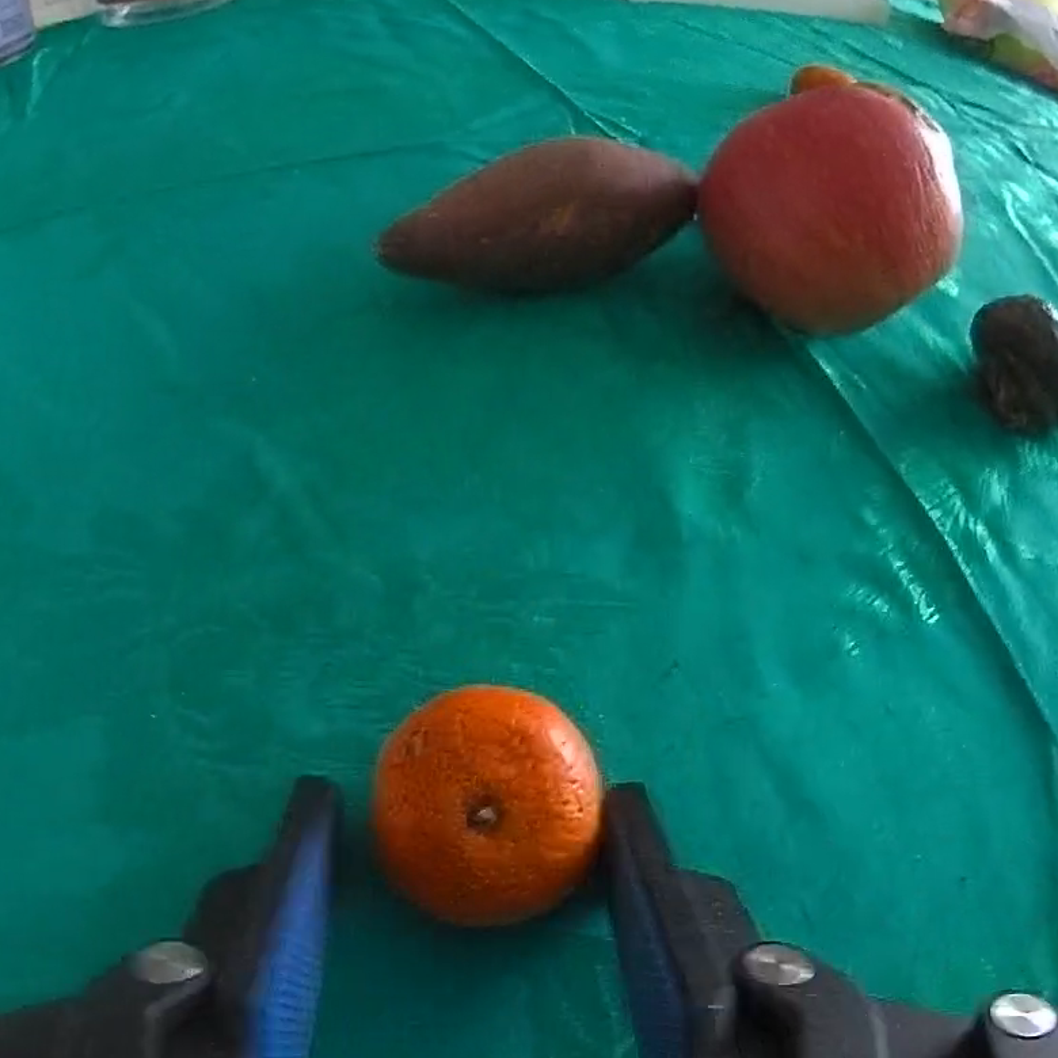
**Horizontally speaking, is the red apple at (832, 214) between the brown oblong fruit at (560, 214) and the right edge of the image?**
yes

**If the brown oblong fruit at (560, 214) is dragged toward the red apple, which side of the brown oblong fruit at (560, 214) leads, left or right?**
right

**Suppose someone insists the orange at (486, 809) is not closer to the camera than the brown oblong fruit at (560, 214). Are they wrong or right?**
wrong

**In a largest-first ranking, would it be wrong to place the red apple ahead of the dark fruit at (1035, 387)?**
no

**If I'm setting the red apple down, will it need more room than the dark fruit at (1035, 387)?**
yes

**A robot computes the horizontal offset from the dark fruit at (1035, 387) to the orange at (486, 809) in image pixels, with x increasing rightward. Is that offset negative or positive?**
negative

